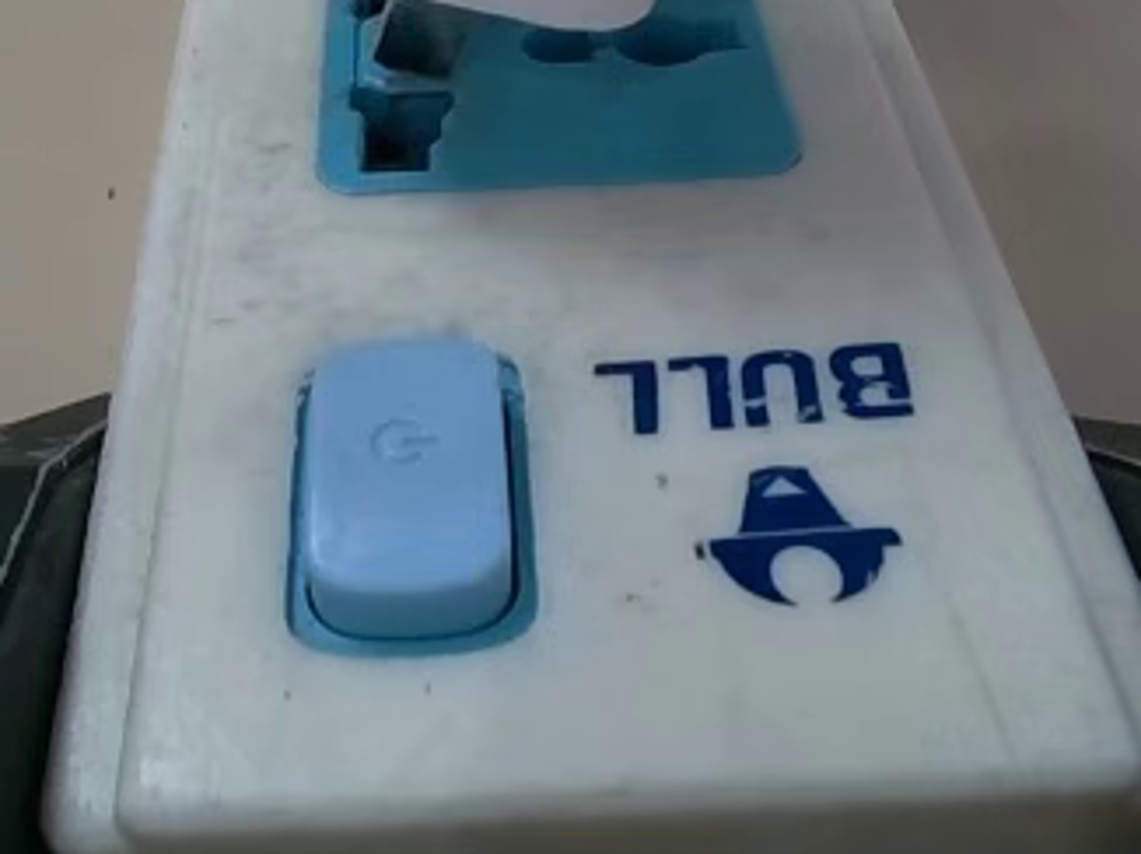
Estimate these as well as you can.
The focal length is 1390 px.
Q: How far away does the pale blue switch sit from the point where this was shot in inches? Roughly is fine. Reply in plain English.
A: From the lens, the pale blue switch is about 3 in away.
